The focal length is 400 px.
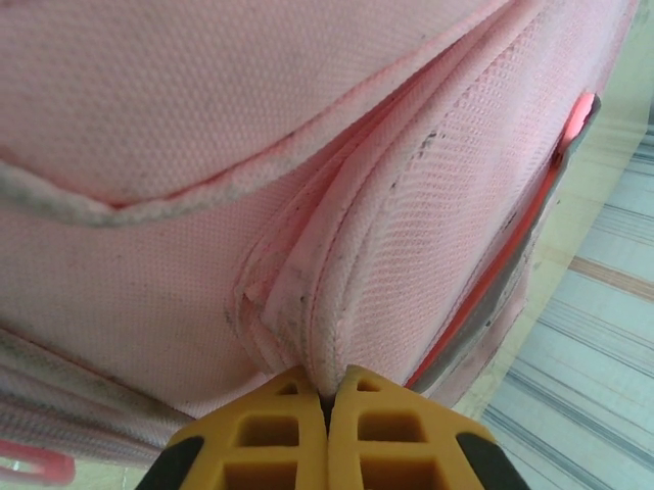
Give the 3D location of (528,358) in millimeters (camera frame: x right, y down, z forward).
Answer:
(349, 198, 670)

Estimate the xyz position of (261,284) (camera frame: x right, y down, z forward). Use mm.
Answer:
(-14, 9, 89)

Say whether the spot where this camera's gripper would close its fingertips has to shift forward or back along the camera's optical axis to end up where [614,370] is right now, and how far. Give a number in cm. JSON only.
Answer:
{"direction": "forward", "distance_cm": 51.0}

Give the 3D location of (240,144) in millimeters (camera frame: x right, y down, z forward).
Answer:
(-13, -16, 65)

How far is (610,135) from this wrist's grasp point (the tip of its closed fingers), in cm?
57.7

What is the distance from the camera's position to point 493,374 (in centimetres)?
56.7

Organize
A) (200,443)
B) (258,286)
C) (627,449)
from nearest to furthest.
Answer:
(200,443), (258,286), (627,449)

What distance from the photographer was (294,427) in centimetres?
7.1

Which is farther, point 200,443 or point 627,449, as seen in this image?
point 627,449

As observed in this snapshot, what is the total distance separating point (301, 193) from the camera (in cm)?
8.6

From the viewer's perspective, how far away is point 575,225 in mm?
558

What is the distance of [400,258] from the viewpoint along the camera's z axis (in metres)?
0.094

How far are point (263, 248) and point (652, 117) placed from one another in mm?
839

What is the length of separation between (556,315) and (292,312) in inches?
28.45

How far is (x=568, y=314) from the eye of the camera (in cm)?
66.3

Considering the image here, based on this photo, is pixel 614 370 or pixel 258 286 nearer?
pixel 258 286

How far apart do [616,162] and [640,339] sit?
0.271 metres

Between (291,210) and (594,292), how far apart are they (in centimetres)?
73.5

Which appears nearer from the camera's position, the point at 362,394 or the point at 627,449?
the point at 362,394

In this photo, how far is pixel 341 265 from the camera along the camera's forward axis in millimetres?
77

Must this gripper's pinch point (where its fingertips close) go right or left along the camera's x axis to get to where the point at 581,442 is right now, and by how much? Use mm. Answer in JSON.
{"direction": "right", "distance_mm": 390}

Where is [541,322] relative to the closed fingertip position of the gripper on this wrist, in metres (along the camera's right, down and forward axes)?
(0.374, 0.103, 0.586)

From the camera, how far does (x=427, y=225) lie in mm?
97

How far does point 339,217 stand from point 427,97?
3.3 cm

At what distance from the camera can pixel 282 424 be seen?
72mm

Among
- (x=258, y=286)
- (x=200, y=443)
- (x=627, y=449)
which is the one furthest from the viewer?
(x=627, y=449)
